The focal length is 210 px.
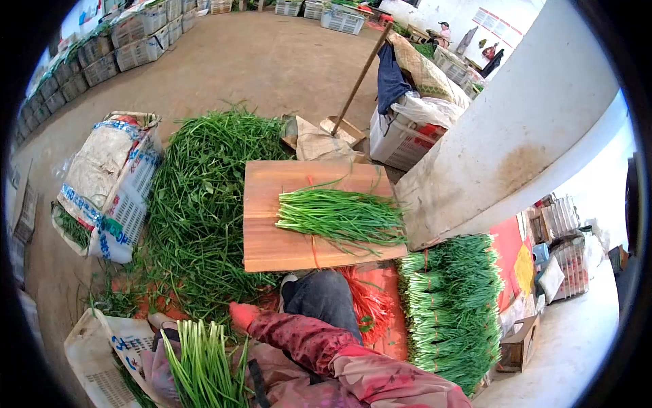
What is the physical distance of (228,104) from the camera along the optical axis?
118.1 cm

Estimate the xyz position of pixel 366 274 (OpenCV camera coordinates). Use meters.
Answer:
(0.200, 0.325, 0.932)

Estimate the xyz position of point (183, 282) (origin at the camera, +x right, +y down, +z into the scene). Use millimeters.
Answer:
(-592, 324, 692)

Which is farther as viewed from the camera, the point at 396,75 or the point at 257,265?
the point at 396,75

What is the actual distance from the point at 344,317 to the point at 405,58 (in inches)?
45.53

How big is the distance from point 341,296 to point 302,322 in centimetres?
10.7

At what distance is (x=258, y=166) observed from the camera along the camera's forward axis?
2.321 feet

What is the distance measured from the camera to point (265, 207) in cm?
63.4

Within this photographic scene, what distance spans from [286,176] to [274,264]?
0.973 ft

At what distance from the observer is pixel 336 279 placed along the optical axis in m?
0.46

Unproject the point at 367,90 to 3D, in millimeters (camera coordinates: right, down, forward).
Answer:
(423, -1127, 1787)

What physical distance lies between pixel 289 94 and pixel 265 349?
1.56 m

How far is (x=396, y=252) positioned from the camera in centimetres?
68.3

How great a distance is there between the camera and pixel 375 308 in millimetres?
788

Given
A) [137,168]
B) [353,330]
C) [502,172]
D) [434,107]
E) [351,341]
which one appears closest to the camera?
[351,341]

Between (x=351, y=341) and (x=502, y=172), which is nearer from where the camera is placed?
(x=351, y=341)

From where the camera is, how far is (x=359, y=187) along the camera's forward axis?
29.39 inches

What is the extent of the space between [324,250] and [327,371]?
369mm

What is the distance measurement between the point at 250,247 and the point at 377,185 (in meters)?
0.52

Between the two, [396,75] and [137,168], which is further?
[396,75]

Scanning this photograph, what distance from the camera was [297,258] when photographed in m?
0.61

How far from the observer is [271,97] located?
4.355 ft

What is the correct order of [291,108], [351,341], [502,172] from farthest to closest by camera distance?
[291,108] > [502,172] > [351,341]
